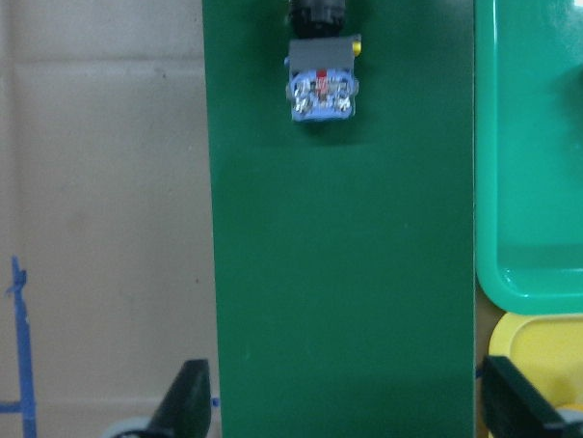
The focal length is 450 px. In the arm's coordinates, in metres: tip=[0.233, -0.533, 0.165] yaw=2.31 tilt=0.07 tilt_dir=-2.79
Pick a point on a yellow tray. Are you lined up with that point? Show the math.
Yellow tray: at (566, 353)
Where the gripper would land: (328, 304)
Gap right in the picture ≈ 0.180 m
Gap up in the picture ≈ -0.059 m
Picture right, in the arm's axes = (cos(yaw), sin(yaw)) = (cos(2.31), sin(2.31)) = (-0.674, 0.739)
Picture up, in the arm's axes = (-sin(yaw), cos(yaw)) = (-0.739, -0.674)
Move = gap right × picture right + gap up × picture up = 0.180 × (-0.674, 0.739) + (-0.059) × (-0.739, -0.674) = (-0.078, 0.173) m
Goal = tip + move = (0.233, -0.533) + (-0.078, 0.173) = (0.155, -0.360) m
Distance to move = √((-0.078)² + 0.173²) = 0.190 m
Lined up (within 0.02 m)? 0.190 ≥ 0.02, so no
